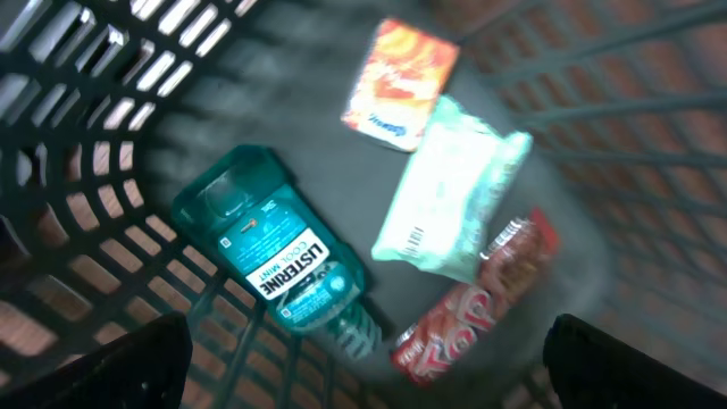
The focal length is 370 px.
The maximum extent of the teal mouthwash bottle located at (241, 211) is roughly 0.175 metres.
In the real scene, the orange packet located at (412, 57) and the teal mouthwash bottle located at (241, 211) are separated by 0.155 metres, point to point.
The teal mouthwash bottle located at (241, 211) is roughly 0.066 metres across.
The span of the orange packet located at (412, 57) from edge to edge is 0.055 metres.
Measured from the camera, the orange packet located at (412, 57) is 0.249 metres away.
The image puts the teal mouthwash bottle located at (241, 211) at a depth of 0.244 metres.
